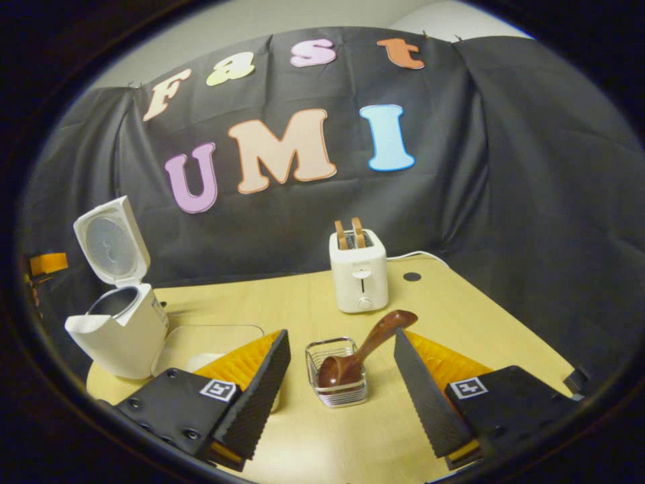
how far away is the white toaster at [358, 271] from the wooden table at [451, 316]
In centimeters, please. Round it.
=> About 24 centimeters
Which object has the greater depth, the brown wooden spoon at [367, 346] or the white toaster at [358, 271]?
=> The white toaster
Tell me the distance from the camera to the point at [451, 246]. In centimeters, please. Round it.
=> About 70 centimeters
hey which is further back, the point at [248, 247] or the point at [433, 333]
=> The point at [248, 247]
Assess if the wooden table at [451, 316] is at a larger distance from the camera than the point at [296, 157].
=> No
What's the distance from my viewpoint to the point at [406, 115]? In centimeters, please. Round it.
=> About 62 centimeters
